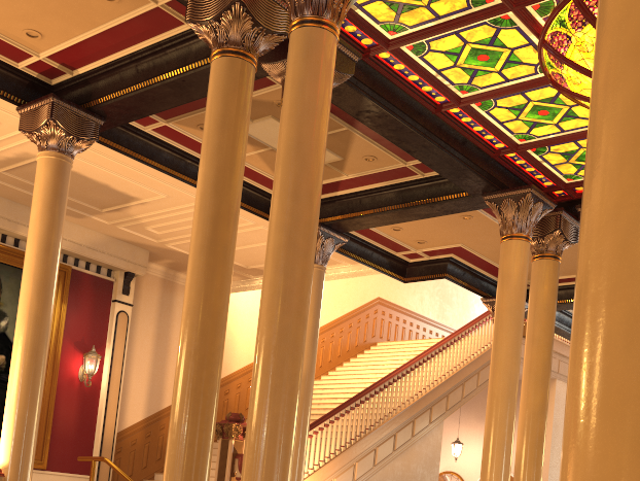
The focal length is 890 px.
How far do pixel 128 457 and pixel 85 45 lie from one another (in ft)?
29.3

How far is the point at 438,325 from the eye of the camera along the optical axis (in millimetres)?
24616

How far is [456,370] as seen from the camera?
17.9 metres

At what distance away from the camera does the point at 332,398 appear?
60.6 ft

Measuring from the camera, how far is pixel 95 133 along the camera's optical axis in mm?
10009

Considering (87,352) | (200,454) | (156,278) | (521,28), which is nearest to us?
(200,454)

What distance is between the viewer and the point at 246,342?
61.8 feet

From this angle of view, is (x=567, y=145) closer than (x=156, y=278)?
Yes

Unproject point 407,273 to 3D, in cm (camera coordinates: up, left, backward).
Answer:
(-55, -146, -1522)

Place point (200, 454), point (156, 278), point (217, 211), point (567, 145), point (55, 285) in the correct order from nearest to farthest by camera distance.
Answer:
point (200, 454) < point (217, 211) < point (55, 285) < point (567, 145) < point (156, 278)

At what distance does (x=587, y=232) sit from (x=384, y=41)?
25.1ft

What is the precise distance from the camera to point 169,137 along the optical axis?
1123cm

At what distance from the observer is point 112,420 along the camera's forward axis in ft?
50.9

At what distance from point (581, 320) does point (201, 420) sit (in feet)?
18.7

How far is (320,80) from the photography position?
6764mm

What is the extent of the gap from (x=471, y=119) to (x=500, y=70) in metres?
1.07

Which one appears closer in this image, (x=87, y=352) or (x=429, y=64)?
(x=429, y=64)

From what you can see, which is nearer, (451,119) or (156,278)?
(451,119)

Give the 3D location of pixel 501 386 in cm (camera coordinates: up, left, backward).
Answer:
(-167, -213, -1029)

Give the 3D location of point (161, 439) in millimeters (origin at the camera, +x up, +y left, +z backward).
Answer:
(-3712, 3003, -16689)

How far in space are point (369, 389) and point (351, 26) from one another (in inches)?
331

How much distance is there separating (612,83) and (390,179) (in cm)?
1068

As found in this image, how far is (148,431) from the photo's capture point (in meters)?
16.5
